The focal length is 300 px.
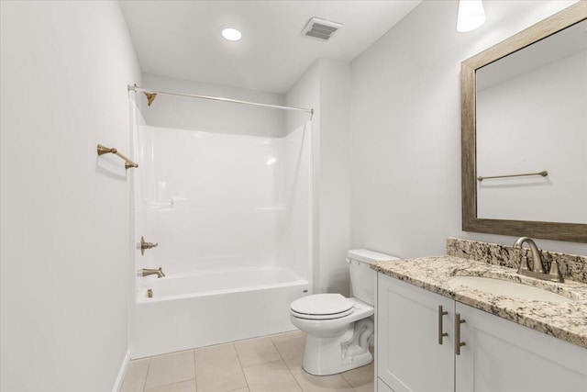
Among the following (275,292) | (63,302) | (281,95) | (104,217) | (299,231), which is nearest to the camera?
(63,302)

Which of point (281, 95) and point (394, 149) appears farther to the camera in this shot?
point (281, 95)

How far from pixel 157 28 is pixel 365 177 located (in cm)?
200

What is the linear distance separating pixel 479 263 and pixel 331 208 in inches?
53.0

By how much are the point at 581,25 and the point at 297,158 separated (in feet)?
7.40

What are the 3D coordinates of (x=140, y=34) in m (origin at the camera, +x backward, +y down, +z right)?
(-2.33, -1.27, -1.20)

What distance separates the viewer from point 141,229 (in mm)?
2658

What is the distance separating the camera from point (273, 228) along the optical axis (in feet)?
11.8

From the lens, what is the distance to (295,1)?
75.8 inches

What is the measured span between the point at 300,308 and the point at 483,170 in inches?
53.8

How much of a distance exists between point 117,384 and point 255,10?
254 cm

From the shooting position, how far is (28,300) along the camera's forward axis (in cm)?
84

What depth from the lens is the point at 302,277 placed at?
2.91 metres

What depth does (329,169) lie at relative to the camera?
2680mm

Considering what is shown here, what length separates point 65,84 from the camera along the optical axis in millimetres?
1098

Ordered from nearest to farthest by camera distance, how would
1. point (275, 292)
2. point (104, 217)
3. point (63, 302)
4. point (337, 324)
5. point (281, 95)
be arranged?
point (63, 302)
point (104, 217)
point (337, 324)
point (275, 292)
point (281, 95)

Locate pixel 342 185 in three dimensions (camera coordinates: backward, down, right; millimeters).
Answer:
(-2729, -93, 452)

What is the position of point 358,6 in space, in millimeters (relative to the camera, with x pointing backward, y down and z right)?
(-1977, -1260, 431)

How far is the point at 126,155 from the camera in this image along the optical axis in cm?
215

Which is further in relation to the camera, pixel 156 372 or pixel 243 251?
pixel 243 251

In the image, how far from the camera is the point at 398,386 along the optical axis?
1314 mm

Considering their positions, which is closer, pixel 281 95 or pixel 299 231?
pixel 299 231

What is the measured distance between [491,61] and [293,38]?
1442mm
